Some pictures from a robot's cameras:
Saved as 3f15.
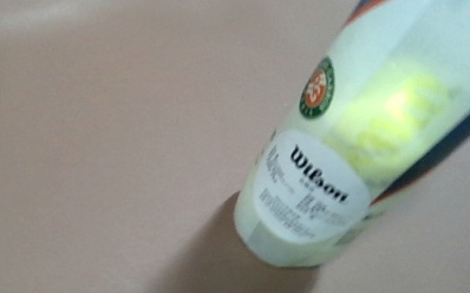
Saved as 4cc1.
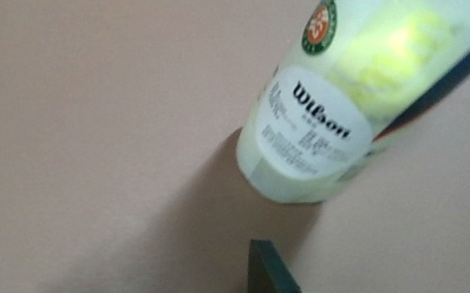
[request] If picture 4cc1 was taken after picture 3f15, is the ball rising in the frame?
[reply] Yes
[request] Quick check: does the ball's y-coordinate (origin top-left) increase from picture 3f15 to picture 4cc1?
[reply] No
